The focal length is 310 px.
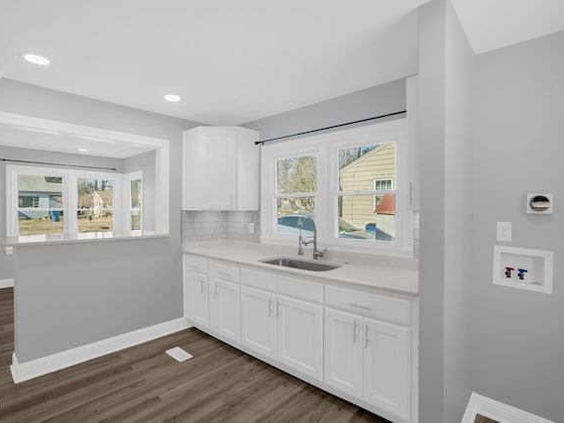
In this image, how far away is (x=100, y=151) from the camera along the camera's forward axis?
5.76 meters

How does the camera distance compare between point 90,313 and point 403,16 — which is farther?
point 90,313

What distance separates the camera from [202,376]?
2643mm

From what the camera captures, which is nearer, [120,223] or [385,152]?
[385,152]

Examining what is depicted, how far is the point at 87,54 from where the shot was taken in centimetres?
216

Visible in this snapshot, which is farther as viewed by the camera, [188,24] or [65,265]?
[65,265]

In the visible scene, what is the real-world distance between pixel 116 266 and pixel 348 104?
2.85 metres

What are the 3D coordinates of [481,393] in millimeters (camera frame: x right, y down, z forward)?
(1404, 1285, 2176)

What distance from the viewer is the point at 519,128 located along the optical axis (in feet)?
6.64

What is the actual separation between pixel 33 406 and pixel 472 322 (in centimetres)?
323

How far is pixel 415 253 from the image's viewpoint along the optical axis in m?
2.46

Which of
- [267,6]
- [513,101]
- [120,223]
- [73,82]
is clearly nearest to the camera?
[267,6]

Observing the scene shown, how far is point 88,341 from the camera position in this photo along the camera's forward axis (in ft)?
9.81

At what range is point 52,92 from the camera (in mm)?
2753

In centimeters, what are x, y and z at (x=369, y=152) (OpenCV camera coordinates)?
(82, -56, 289)

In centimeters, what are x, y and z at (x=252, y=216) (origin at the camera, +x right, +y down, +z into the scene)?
(-37, 6, 388)

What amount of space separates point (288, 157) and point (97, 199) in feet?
16.1

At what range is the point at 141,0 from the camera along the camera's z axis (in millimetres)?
1615

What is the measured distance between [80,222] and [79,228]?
12 cm

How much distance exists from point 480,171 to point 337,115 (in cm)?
137

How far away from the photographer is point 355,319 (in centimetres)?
213

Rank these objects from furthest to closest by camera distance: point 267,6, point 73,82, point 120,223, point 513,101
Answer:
point 120,223
point 73,82
point 513,101
point 267,6

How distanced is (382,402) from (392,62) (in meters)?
2.37
